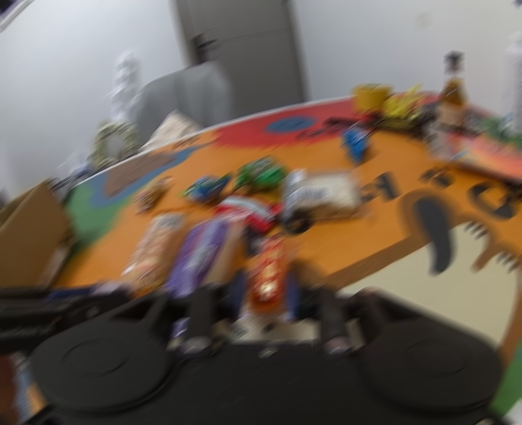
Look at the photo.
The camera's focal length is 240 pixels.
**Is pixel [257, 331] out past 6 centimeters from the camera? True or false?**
True.

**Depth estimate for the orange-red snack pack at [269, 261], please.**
13.8 centimeters.

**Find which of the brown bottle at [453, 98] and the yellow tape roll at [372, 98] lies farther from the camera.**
The yellow tape roll.

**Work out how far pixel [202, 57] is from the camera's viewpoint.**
152.6 centimeters.

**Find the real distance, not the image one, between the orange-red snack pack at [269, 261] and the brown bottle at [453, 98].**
40.4 centimeters.

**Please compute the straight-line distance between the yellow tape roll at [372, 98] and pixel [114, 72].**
192.2 centimeters.

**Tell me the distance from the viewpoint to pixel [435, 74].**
57.2 centimeters.

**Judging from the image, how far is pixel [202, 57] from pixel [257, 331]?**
194.2 centimeters.

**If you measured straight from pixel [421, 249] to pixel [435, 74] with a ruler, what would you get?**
77.9 centimeters.

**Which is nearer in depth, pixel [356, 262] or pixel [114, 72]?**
Pixel [356, 262].

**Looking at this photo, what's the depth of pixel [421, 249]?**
16.9 centimeters.

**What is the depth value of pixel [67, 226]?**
24.4 centimeters.

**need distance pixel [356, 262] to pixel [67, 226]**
34.5 centimeters.

